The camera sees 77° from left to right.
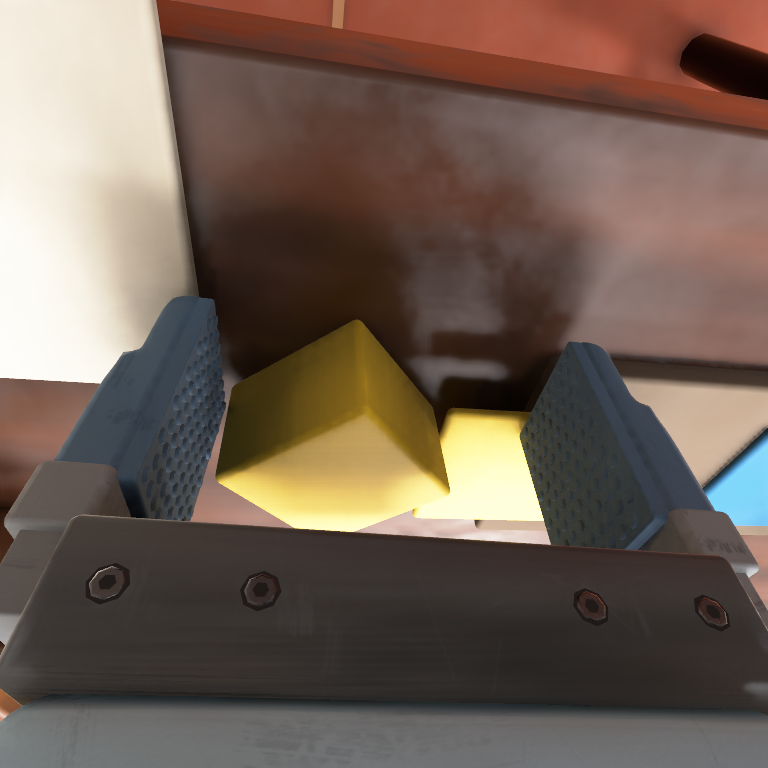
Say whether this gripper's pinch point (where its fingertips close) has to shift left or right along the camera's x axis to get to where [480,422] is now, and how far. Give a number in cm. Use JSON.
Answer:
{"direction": "right", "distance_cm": 2.8}

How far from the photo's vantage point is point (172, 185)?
0.323 ft

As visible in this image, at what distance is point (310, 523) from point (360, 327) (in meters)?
0.058

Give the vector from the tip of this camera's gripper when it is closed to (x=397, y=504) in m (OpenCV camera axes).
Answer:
(0.003, 0.036, 0.004)

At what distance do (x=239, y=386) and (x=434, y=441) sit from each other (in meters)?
0.059

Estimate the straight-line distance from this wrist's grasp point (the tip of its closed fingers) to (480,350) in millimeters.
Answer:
31

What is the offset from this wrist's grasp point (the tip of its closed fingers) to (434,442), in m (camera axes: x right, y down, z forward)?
(0.014, 0.019, 0.009)

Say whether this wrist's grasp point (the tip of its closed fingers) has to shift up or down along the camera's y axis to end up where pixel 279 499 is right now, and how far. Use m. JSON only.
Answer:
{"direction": "down", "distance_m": 0.033}

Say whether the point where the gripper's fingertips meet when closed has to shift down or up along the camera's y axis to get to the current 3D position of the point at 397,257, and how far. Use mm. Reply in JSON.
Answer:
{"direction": "up", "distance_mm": 29}

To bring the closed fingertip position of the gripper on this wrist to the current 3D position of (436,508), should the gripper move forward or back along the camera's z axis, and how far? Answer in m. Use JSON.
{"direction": "forward", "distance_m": 0.046}

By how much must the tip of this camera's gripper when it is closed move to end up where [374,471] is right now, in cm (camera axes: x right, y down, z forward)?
(-0.3, 2.5, -0.9)

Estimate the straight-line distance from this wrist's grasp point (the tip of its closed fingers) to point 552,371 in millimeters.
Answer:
51

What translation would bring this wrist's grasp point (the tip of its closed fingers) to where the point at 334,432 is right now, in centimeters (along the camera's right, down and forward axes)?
(-1.2, 1.3, -2.1)

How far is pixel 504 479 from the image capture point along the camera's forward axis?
16.7 cm

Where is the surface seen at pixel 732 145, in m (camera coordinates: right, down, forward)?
(0.076, -0.052, 0.105)

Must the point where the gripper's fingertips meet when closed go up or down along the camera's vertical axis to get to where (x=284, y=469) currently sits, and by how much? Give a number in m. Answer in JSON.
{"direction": "down", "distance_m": 0.023}

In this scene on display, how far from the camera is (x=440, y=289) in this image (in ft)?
0.416

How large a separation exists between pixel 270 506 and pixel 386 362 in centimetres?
5.0

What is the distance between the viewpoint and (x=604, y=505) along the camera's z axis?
0.332ft

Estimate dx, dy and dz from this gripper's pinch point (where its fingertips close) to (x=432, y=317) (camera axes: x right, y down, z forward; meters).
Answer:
(0.013, -0.016, 0.002)
